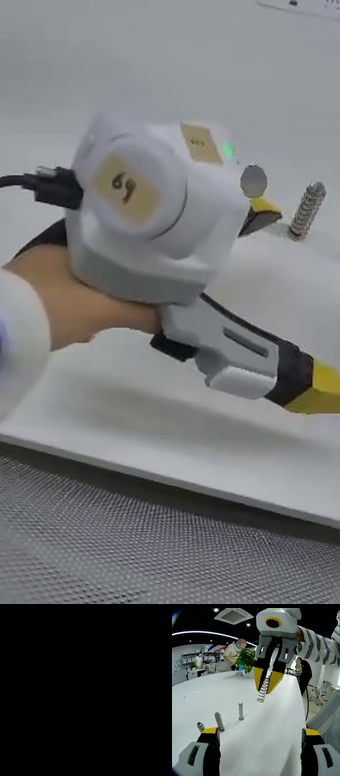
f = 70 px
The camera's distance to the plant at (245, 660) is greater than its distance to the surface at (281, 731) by 19.5 inches.
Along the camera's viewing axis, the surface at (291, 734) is 6.5 inches out.
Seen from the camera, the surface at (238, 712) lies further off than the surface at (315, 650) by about 4.6 inches.
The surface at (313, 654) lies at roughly 6.0 inches from the camera.
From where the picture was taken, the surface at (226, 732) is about 6.5 inches away.
